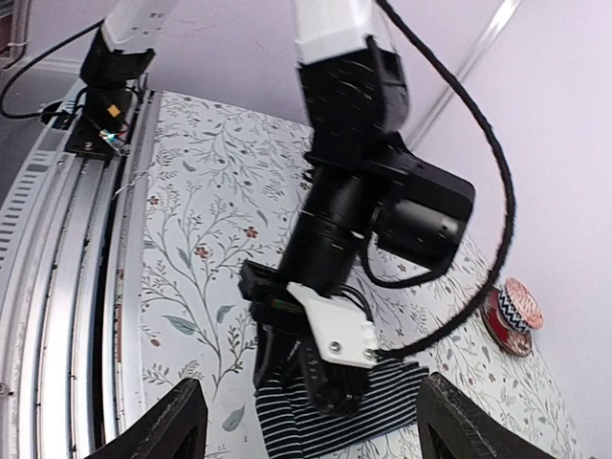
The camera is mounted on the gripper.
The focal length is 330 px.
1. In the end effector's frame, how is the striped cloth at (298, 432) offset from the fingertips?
Left by 0.3 in, down by 6.8 in, forward by 3.1 in
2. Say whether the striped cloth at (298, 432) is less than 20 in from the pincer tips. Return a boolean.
True
